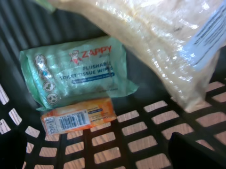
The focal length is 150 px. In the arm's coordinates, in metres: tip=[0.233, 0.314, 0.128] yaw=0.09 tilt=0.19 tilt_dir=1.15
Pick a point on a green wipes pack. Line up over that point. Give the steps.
Green wipes pack: pixel (77, 70)
Where the gripper would land: (88, 92)
Gap right in the image ≈ -0.013 m
Gap up in the image ≈ 0.025 m
Image right, in the arm's axes = (cos(yaw), sin(yaw)) = (cos(0.09), sin(0.09)) = (0.996, 0.090)
Image up, in the arm's axes = (-sin(yaw), cos(yaw)) = (-0.090, 0.996)
Move = gap right × image right + gap up × image up = -0.013 × (0.996, 0.090) + 0.025 × (-0.090, 0.996) = (-0.015, 0.024) m
New position = tip + move = (0.233, 0.314) + (-0.015, 0.024) = (0.218, 0.338) m
Distance to move = √((-0.015)² + 0.024²) = 0.028 m
Lined up to begin with (within 0.02 m)? 0.028 ≥ 0.02, so no
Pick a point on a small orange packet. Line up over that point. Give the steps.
Small orange packet: pixel (77, 118)
Where the gripper would land: (88, 92)
Gap right in the image ≈ -0.013 m
Gap up in the image ≈ -0.018 m
Image right, in the arm's axes = (cos(yaw), sin(yaw)) = (cos(0.09), sin(0.09)) = (0.996, 0.090)
Image up, in the arm's axes = (-sin(yaw), cos(yaw)) = (-0.090, 0.996)
Move = gap right × image right + gap up × image up = -0.013 × (0.996, 0.090) + (-0.018) × (-0.090, 0.996) = (-0.011, -0.019) m
New position = tip + move = (0.233, 0.314) + (-0.011, -0.019) = (0.222, 0.295) m
Distance to move = √((-0.011)² + (-0.019)²) = 0.022 m
Lined up to begin with (within 0.02 m)? 0.022 ≥ 0.02, so no
